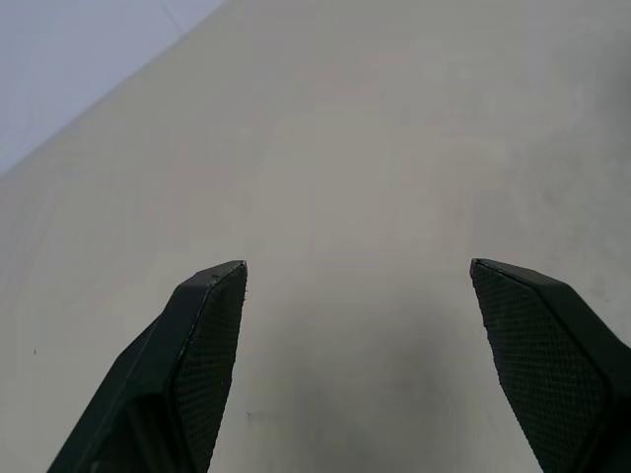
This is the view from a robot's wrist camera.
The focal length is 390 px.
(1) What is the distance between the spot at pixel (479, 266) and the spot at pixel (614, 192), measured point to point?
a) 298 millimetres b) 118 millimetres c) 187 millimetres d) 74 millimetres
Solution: b) 118 millimetres
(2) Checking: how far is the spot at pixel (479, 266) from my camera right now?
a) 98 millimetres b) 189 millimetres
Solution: a) 98 millimetres
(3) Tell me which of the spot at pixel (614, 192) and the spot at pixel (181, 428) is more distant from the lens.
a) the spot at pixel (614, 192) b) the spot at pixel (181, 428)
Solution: a) the spot at pixel (614, 192)
